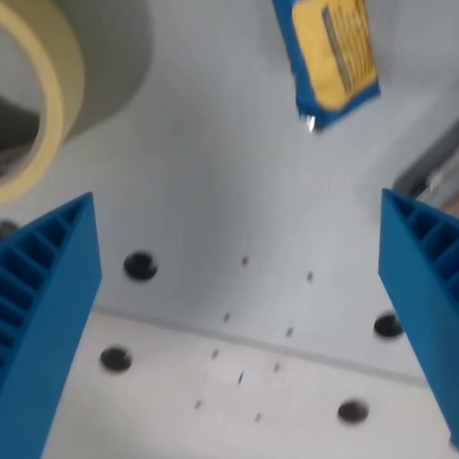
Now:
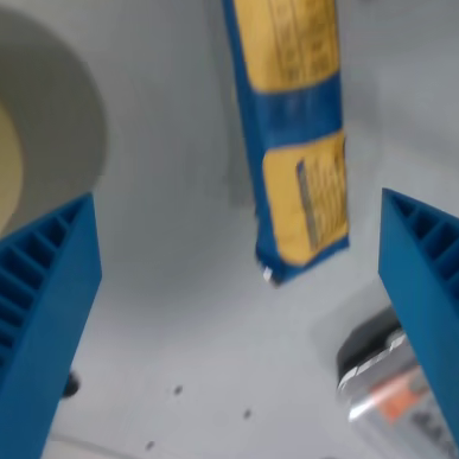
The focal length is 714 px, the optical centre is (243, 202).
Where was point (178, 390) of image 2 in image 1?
[244, 261]
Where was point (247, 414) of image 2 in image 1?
[309, 276]
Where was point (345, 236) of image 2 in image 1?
[375, 81]
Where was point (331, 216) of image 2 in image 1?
[359, 59]
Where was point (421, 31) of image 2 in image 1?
out of view
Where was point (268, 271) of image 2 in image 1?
[311, 118]
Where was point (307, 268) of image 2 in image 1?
[345, 113]
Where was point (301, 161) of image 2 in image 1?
[326, 7]
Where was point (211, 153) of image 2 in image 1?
[245, 26]
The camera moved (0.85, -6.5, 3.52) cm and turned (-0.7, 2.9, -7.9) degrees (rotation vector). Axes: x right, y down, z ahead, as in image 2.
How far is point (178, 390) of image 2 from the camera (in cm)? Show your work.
In image 1: (244, 261)
Lens distortion: small
With the camera's turn undone = (244, 261) rotated by (0.7, -2.9, 7.9) degrees = (200, 249)
Shift in y = 249 − 390 = -141 px
Pixels from centre = 249 − 202 = 47 px
Depth = (focal length × move down − pixels from centre × move ahead) / shift = (714 × (-6.5) − 47 × 3.52) / (-141) = (-4641 − 165.44) / (-141) = -4806.44 / (-141) = 34.1 cm
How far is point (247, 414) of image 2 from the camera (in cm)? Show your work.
In image 1: (309, 276)
Lens distortion: small
With the camera's turn undone = (309, 276) rotated by (0.7, -2.9, 7.9) degrees = (263, 273)
Shift in y = 273 − 414 = -141 px
Pixels from centre = 273 − 202 = 71 px
Depth = (focal length × move down − pixels from centre × move ahead) / shift = (714 × (-6.5) − 71 × 3.52) / (-141) = (-4641 − 249.92) / (-141) = -4890.92 / (-141) = 34.7 cm
